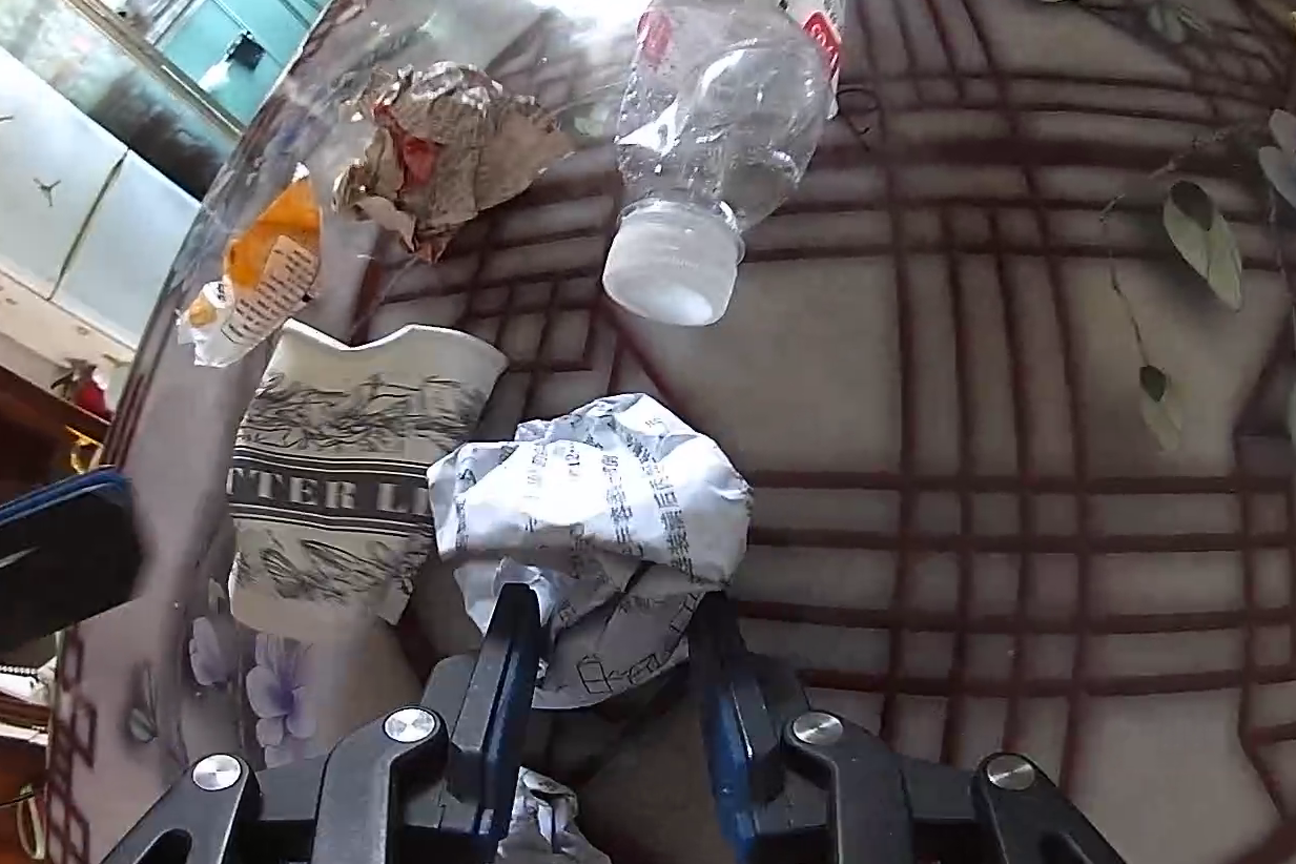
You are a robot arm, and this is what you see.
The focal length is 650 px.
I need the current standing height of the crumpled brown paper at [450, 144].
about 2.3 inches

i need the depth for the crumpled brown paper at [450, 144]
about 7.5 inches

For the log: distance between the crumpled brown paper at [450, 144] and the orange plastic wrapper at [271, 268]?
about 4.2 inches

